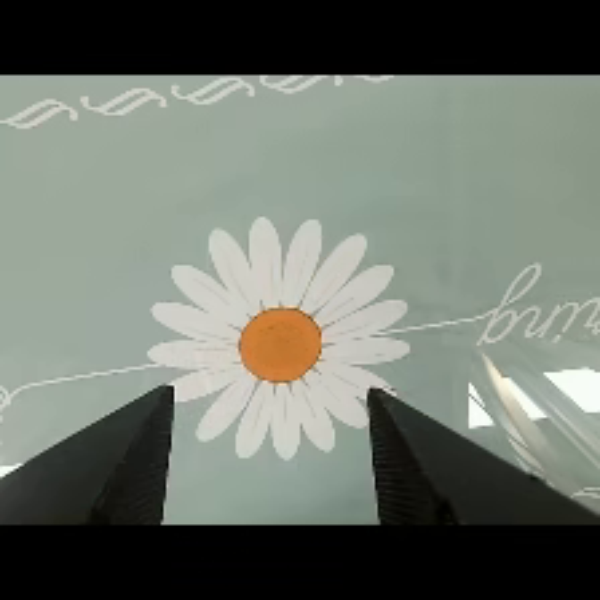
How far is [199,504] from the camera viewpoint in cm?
32.3

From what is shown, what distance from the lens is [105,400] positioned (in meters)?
0.30

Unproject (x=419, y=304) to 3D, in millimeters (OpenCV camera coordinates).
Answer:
(64, -3, 295)

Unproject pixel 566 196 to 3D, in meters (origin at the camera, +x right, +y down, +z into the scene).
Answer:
(0.127, -0.050, 0.285)

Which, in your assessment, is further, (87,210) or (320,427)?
(320,427)

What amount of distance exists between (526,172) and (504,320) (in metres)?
0.07

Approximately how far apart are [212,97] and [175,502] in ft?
0.64

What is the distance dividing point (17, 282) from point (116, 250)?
0.04 metres

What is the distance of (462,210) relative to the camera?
0.925ft

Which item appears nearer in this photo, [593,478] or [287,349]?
[287,349]

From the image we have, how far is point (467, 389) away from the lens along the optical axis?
1.032 feet

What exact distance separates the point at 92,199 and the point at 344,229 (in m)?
0.11

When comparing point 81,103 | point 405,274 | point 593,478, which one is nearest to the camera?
point 81,103

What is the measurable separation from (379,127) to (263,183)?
0.173 feet

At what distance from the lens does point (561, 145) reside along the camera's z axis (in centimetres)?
27.6

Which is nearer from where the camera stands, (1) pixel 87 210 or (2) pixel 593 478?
(1) pixel 87 210

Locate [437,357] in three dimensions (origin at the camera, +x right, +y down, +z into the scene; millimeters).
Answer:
(75, 22, 306)

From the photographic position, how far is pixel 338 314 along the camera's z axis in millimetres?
293

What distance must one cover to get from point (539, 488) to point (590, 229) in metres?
0.24

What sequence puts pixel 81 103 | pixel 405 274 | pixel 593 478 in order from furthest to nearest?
pixel 593 478
pixel 405 274
pixel 81 103

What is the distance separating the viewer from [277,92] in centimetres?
25.7

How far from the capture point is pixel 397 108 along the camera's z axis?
264mm

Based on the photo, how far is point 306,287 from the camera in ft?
0.94
